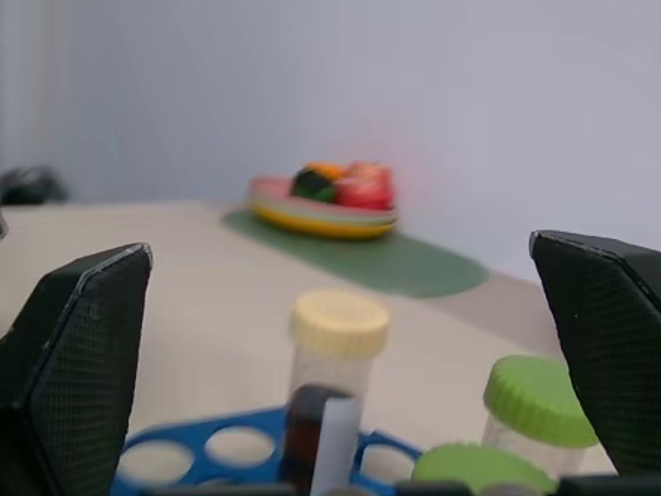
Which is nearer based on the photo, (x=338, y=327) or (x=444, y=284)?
(x=338, y=327)

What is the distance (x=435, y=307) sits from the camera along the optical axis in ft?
1.808

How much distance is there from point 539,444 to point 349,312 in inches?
2.74

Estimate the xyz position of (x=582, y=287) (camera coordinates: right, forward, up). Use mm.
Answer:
(36, 88, -6)

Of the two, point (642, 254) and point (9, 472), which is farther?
point (642, 254)

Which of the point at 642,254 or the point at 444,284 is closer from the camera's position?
the point at 642,254

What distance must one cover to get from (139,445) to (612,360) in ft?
0.627

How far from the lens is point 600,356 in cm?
8.4

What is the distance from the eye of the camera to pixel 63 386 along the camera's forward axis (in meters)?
0.065

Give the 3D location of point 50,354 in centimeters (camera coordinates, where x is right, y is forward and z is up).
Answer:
(-3.1, 6.4, -1.2)

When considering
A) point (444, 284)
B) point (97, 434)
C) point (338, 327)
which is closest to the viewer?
point (97, 434)

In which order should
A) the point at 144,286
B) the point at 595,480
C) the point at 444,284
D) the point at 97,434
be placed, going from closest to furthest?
the point at 595,480, the point at 97,434, the point at 144,286, the point at 444,284

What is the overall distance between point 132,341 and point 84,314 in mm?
17

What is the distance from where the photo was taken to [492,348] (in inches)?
18.87

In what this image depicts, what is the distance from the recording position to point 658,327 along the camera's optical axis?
71 mm

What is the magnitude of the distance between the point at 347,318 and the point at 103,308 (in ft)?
0.400

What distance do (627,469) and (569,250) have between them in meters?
0.031

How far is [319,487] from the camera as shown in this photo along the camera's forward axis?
0.205 meters

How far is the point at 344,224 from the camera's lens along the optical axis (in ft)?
2.266

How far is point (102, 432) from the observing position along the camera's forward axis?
0.245 ft

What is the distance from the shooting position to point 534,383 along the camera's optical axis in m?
0.170

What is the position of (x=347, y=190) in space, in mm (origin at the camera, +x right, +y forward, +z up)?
(21, 742, 72)
